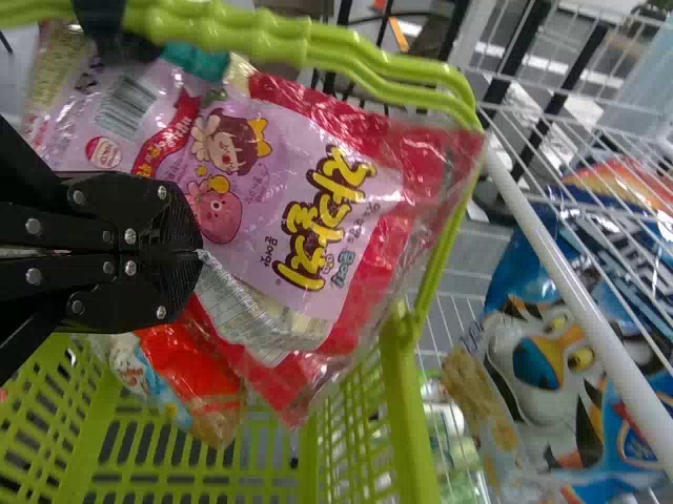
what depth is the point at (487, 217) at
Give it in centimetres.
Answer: Relative to the camera, the point at (487, 217) sits at a depth of 209.2 centimetres.
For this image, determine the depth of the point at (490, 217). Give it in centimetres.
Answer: The camera sees the point at (490, 217) at a depth of 210.4 centimetres.
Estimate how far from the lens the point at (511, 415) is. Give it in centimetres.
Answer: In camera coordinates, the point at (511, 415) has a depth of 38.4 centimetres.
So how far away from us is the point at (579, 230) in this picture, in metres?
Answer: The estimated depth of the point at (579, 230) from the camera is 0.376 metres.
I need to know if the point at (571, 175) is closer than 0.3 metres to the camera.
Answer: no
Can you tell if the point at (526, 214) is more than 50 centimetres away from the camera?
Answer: no
